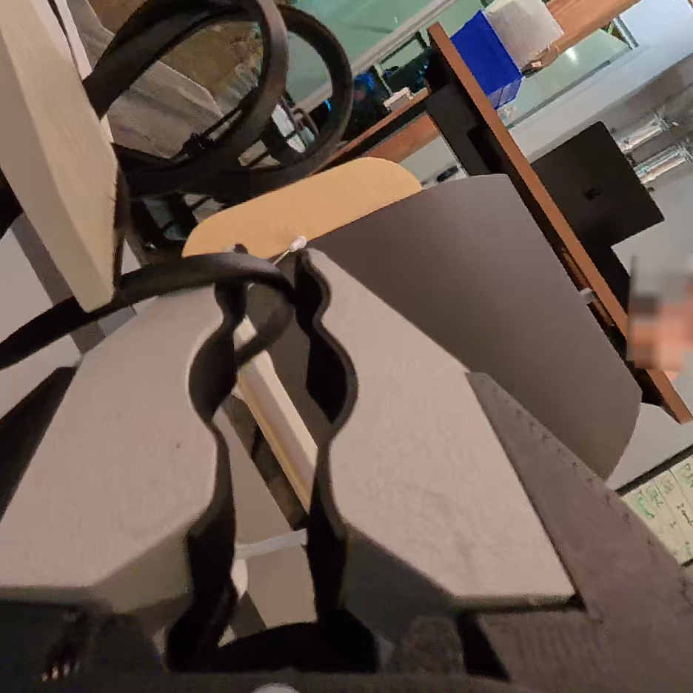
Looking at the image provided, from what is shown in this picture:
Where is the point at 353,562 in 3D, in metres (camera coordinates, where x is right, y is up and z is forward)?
(0.000, -0.025, 0.072)

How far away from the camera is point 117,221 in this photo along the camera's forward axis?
10.6 cm

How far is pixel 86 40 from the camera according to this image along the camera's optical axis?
2.698 meters

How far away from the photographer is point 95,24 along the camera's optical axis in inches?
114.02

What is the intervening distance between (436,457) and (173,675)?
4.2 cm

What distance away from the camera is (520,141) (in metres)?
3.859

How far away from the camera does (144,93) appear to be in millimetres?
3058

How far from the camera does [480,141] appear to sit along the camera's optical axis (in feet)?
5.598

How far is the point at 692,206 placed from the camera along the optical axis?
14.031ft

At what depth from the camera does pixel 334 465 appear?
80mm

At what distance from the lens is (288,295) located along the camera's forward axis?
133 millimetres

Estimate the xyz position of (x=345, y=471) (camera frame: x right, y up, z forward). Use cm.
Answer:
(-0.1, -1.6, 7.9)

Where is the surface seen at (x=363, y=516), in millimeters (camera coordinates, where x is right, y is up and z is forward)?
(1, -20, 74)

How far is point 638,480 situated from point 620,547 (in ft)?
5.272
